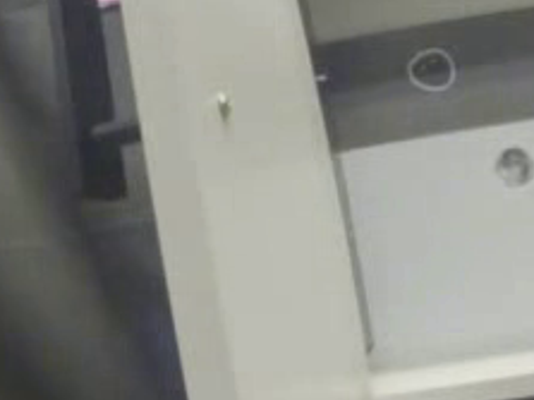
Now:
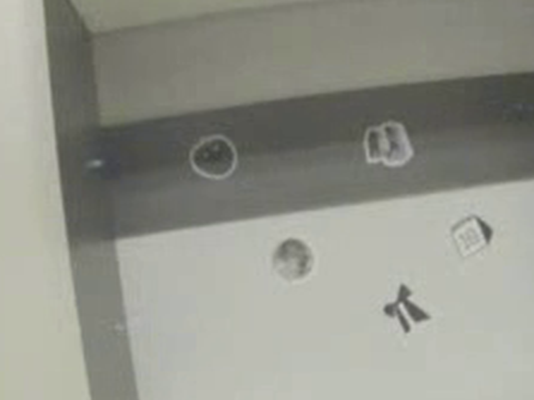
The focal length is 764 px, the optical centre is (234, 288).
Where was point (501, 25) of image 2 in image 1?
out of view
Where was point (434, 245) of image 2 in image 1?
out of view
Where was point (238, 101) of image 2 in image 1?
[453, 18]
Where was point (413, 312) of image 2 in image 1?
out of view
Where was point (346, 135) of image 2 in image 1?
out of view
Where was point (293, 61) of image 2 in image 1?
out of view
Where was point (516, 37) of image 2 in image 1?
out of view
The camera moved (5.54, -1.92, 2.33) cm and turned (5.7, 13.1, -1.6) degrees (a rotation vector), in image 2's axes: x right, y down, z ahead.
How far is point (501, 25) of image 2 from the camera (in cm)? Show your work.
Same point in image 1: out of view, so can't triangulate
Depth: about 71.5 cm
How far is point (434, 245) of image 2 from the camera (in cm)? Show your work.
Same point in image 1: out of view, so can't triangulate
Depth: about 70.4 cm
